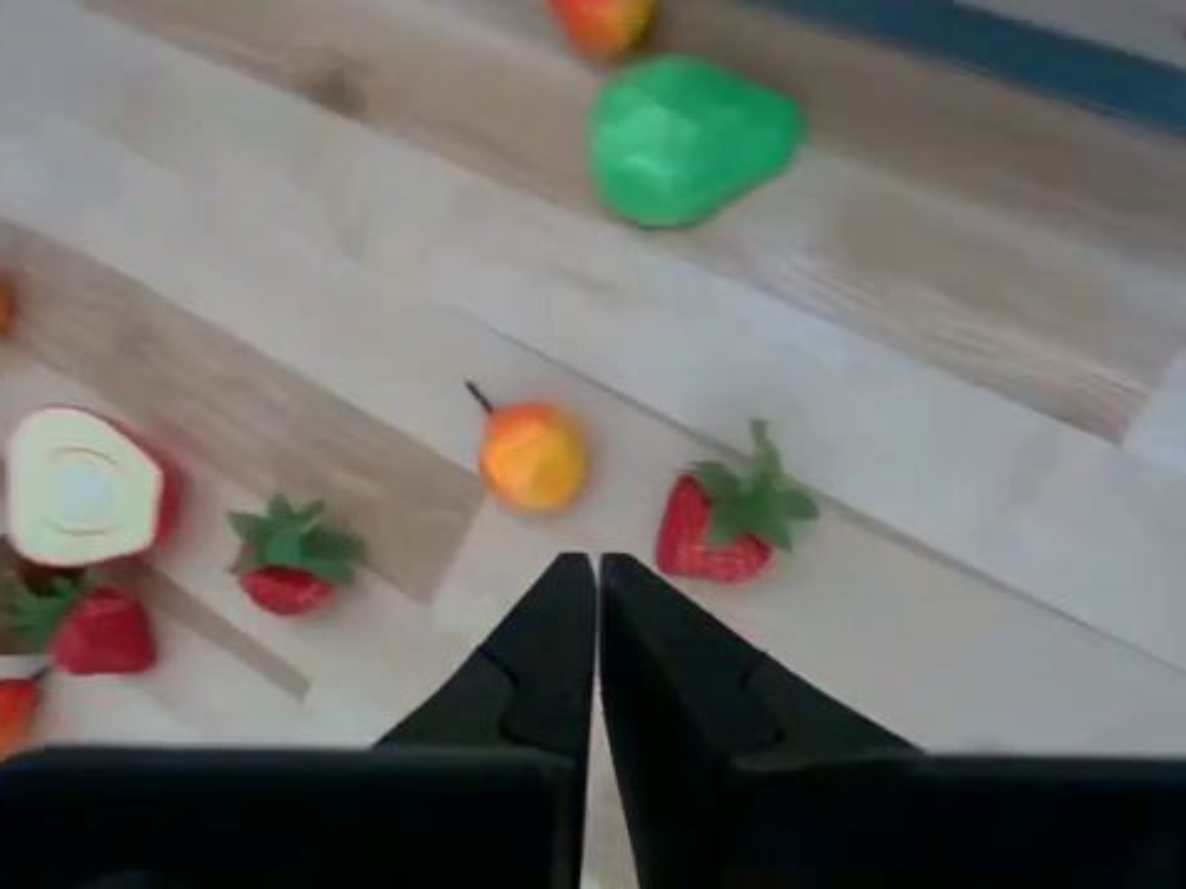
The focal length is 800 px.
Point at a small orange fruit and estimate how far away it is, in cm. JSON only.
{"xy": [532, 458], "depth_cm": 22.4}
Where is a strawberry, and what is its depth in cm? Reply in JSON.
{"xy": [722, 517], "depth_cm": 20.0}
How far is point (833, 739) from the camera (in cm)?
5.9
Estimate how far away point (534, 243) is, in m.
0.256
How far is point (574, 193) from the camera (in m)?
0.252
